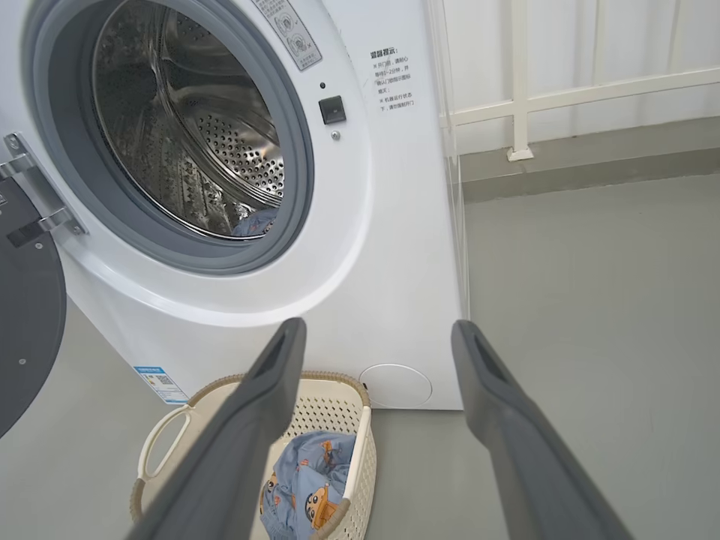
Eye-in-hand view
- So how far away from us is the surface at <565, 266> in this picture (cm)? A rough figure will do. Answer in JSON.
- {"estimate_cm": 77}
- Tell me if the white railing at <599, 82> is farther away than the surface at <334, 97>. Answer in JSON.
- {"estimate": true}
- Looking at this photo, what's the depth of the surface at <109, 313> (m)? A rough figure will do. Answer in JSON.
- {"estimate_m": 0.57}
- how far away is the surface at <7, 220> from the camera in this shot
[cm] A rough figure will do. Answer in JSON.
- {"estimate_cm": 42}
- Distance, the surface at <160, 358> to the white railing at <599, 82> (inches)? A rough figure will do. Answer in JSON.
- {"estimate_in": 47}
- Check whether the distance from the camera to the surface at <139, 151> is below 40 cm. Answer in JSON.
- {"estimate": false}
